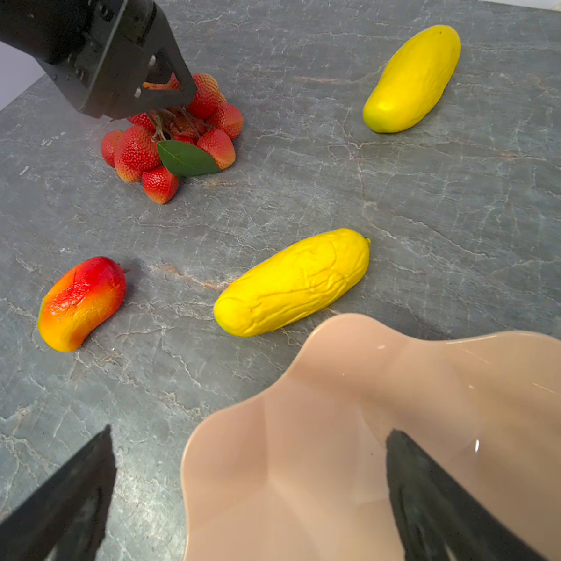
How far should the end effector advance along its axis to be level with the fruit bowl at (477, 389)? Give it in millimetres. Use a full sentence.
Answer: The approach depth from the fingertips to the fruit bowl at (477, 389) is about 61 mm.
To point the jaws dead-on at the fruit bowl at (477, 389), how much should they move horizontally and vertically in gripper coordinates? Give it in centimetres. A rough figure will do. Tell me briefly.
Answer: Go 12 cm right and 4 cm down.
